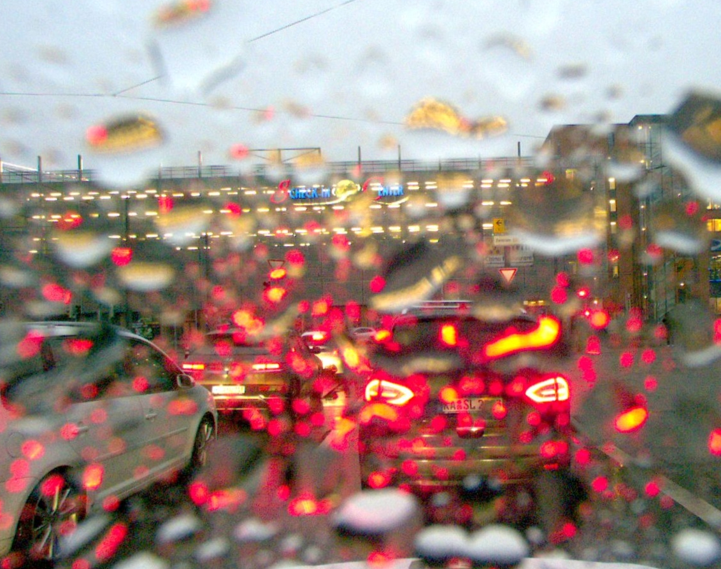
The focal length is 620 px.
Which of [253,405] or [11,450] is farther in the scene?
[253,405]

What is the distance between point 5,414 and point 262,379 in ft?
20.8

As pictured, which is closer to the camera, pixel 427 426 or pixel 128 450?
pixel 427 426

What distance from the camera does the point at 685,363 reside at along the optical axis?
16.3 metres

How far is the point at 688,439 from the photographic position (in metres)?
7.45

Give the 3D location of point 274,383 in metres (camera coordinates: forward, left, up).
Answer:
(10.28, 1.31, -1.61)

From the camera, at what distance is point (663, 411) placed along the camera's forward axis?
30.7 feet

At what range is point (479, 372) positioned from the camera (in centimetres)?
474

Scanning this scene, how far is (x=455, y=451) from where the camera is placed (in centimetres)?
464

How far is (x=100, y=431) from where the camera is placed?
4.87 m

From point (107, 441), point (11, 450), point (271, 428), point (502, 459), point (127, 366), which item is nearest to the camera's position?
point (11, 450)

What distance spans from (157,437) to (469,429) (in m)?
2.82

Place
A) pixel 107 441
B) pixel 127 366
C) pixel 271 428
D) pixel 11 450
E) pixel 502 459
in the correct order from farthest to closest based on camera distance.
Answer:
pixel 271 428
pixel 127 366
pixel 107 441
pixel 502 459
pixel 11 450

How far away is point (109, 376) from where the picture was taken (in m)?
5.38

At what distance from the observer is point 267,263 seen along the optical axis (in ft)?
87.5

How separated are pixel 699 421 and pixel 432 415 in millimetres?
5867

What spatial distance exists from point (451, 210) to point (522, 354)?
75.1 ft

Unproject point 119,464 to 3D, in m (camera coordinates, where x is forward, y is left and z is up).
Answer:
(5.00, 1.80, -1.38)

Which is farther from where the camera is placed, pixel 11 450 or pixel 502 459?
pixel 502 459

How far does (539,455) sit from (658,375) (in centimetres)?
1111

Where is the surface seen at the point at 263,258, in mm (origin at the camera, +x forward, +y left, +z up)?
(26758, 3800, 1042)

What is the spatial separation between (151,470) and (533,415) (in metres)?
3.33

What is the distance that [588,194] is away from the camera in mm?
25690
